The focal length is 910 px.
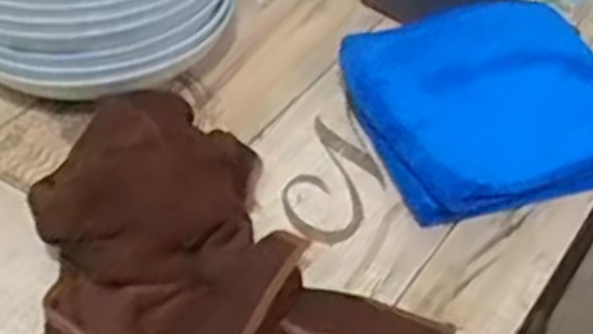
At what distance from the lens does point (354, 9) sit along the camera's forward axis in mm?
716

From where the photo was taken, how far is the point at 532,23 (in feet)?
2.109

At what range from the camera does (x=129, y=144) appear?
55.4cm

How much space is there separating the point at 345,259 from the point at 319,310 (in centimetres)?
4.2

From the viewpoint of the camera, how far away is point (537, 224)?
0.545m

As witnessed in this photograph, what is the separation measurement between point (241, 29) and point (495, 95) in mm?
227

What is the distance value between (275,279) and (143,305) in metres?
0.073

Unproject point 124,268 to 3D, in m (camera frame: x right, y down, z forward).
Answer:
(-0.094, 0.056, 0.513)

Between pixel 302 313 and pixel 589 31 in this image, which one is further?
pixel 589 31

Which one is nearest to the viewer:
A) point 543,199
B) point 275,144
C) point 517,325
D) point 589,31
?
point 517,325

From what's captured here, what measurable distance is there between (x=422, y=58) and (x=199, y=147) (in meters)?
0.171

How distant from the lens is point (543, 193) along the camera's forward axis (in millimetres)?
548

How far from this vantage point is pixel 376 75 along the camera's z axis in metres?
0.605

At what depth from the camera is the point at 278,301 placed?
503mm

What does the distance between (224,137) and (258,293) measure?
12.8 centimetres

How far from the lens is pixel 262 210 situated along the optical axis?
560 mm

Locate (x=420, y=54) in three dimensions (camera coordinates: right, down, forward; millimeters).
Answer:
(86, -79, 629)

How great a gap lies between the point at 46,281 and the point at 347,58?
24.1 centimetres

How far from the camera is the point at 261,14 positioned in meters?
0.730

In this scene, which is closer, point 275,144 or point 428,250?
point 428,250

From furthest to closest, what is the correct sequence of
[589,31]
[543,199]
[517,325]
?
[589,31] → [543,199] → [517,325]

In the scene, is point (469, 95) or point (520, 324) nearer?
point (520, 324)

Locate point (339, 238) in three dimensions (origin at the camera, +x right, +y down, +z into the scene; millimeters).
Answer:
(26, 42, 541)
